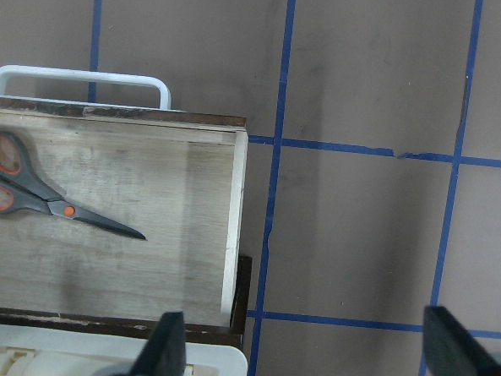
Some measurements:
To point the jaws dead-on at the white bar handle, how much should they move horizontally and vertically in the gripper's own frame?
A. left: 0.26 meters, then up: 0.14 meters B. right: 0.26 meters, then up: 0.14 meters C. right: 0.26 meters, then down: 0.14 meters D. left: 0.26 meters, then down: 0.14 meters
A.
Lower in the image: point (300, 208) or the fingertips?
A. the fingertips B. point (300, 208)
A.
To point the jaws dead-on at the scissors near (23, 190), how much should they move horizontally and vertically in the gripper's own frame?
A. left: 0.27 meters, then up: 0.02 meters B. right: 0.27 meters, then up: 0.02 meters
A.
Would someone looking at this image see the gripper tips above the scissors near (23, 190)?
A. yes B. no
B.
